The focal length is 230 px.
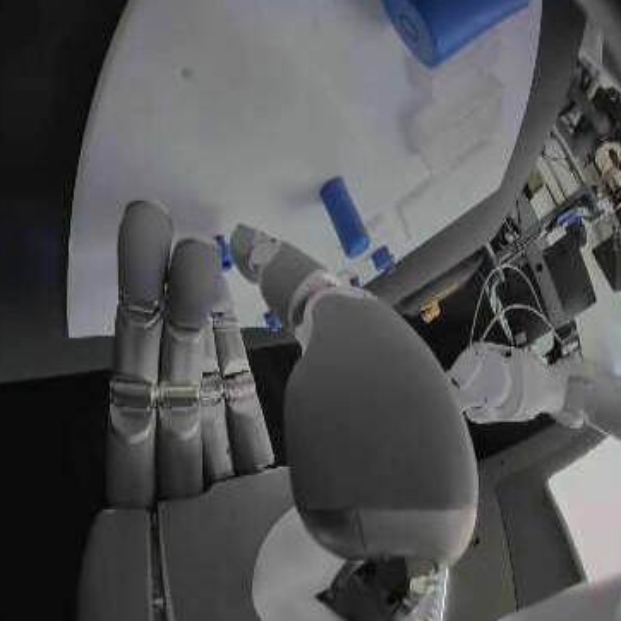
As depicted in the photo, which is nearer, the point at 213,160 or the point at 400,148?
the point at 213,160

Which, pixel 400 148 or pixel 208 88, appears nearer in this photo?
pixel 208 88

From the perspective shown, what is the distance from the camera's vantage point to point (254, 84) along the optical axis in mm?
73

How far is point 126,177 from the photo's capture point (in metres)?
0.070

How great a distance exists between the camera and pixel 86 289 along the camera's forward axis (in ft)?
0.329

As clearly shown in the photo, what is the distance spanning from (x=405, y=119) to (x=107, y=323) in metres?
0.254

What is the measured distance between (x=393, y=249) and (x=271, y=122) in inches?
9.88

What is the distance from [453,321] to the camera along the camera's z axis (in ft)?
8.416

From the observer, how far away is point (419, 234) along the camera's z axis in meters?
0.302

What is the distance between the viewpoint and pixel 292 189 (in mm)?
138

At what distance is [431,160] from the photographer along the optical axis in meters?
0.170

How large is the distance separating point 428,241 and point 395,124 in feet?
0.916

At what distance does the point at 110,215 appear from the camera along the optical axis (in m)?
0.078

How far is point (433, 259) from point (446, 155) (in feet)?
1.186

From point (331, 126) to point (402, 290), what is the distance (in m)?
0.583

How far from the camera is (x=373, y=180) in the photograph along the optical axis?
16.9cm

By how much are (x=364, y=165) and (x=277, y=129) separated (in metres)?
0.076

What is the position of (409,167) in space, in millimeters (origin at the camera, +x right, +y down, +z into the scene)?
(83, -95, 172)

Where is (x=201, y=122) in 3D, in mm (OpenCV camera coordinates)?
(-40, -61, 74)

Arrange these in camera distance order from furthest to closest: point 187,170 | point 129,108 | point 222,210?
point 222,210, point 187,170, point 129,108

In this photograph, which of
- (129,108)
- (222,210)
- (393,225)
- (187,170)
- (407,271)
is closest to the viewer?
(129,108)

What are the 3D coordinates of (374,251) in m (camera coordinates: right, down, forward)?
(0.077, -0.057, 0.271)

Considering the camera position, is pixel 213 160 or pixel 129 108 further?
pixel 213 160
